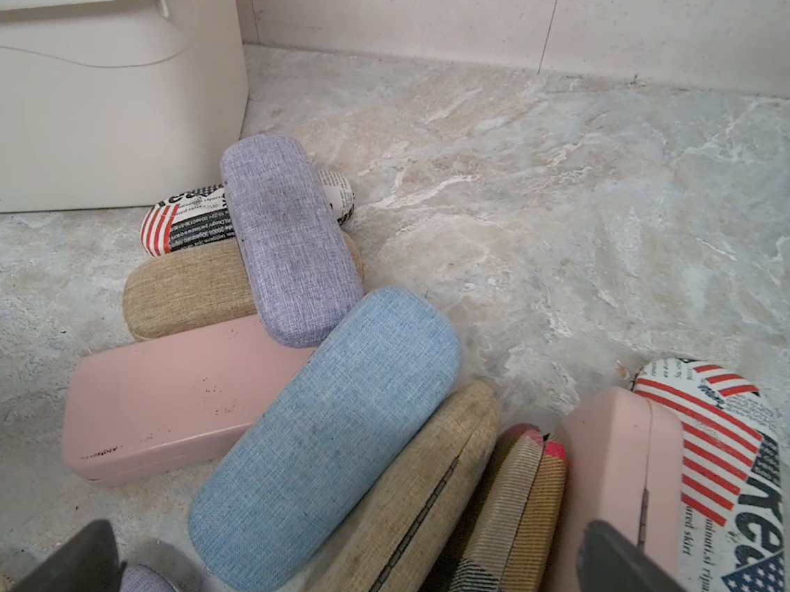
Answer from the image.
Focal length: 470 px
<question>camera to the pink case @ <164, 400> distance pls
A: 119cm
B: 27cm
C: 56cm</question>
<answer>B</answer>
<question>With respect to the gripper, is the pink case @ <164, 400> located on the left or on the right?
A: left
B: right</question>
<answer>A</answer>
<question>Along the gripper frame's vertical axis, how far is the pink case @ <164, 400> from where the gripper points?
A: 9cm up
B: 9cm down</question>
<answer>B</answer>
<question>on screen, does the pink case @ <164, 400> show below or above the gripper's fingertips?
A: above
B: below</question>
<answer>A</answer>
